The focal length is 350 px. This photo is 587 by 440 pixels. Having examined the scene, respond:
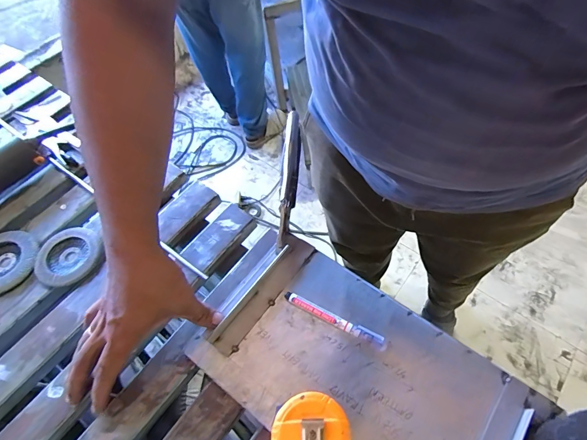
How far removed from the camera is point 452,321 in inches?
45.14

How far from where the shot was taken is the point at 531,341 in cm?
113.9

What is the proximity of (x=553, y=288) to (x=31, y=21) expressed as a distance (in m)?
2.730

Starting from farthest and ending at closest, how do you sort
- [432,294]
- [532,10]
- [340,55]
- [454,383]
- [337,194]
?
1. [432,294]
2. [337,194]
3. [454,383]
4. [340,55]
5. [532,10]

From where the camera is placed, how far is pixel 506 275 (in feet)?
4.129

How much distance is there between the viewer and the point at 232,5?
110.5 centimetres

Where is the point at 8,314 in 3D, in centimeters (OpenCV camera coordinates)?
(-36.4, 12.2, 46.7)

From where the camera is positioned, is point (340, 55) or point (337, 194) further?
point (337, 194)

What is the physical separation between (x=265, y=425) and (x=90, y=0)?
43.5cm

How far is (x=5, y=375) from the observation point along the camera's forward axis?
1.406 ft

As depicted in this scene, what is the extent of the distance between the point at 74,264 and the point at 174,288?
205 mm

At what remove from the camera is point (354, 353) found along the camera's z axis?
391 millimetres

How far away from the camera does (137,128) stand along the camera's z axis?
362 mm

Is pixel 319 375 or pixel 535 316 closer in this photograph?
pixel 319 375

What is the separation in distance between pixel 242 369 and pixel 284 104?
62.22 inches

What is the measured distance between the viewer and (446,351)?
0.381 meters

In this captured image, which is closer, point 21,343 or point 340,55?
point 340,55

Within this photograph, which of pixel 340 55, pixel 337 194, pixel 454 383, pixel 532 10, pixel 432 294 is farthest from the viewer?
pixel 432 294

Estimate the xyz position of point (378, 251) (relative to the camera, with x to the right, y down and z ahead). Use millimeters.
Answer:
(212, 78, 837)

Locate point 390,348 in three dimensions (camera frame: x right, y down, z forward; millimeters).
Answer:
(114, 150, 390)

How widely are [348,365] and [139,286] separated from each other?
0.242 meters

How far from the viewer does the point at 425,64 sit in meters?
0.270

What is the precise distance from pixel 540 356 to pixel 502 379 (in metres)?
1.010
